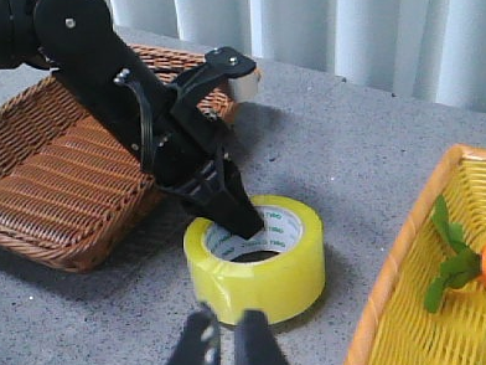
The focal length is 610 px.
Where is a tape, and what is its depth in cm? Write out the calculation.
Pixel: (279, 286)
Opposite edges: (188, 261), (323, 256)
Span in the image = √((323 - 188)² + (261 - 256)²) = 135 px
Real span ≈ 10.2 cm
Distance from the camera = focal length · real span / span in the image = 610 · 10.2 / 135 = 46.1 cm
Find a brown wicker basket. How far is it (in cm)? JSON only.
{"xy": [34, 180], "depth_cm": 64.2}
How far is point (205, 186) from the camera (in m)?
0.452
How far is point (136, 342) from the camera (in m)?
0.474
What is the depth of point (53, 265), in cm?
51.1
